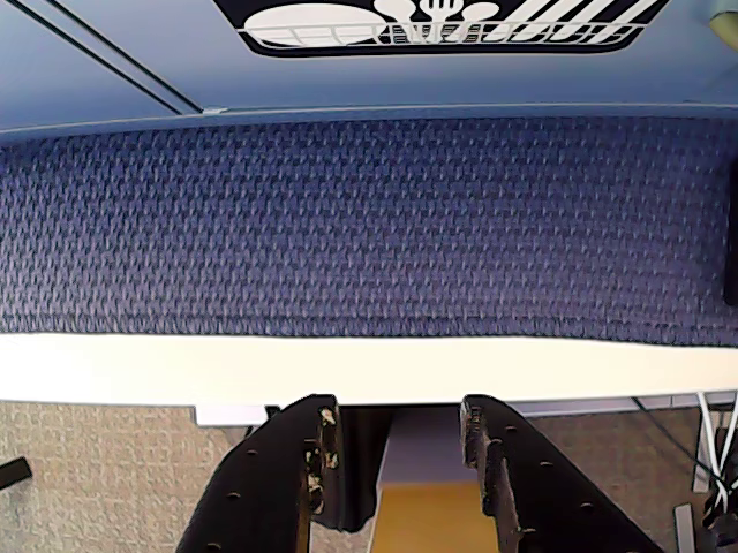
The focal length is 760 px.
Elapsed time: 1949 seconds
**Question:** Camera distance of the point at (627, 351)?
**Answer:** 27.5 cm.

**Question:** Camera distance of the point at (32, 235)?
**Answer:** 27.3 cm.

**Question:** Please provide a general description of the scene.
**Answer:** The photograph looks down on a surface with a pale front edge, covered by a long woven textile, with a bluish surface bearing a printed kitchenware design behind it. Two dark gripper fingers extend from the lower edge of the picture. Beneath the pale edge, a brownish floor and some cables can be seen.

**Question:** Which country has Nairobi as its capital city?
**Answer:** Nairobi is the capital city of Kenya.

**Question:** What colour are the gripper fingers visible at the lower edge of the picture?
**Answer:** The gripper fingers are black.

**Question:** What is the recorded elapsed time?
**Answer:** 1949 seconds

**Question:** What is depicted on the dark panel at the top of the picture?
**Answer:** The dark panel shows white illustrations of a plate and kitchen utensils, including a fork and a spoon.

**Question:** camera to the blue mat @ (369, 219) distance pls
**Answer:** 26.8 cm.

**Question:** Tell me the distance between the blue mat @ (369, 219) and the point at (663, 192).
**Answer:** 10.5 cm.

